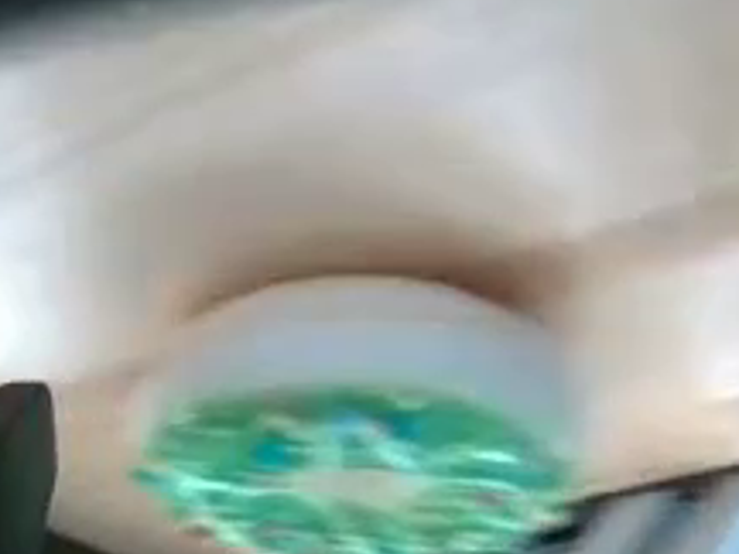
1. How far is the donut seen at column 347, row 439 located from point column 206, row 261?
around 2.5 cm
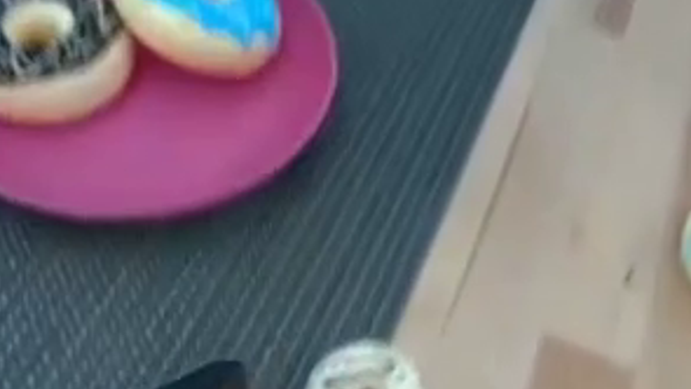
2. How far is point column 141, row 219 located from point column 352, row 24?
around 18.4 cm
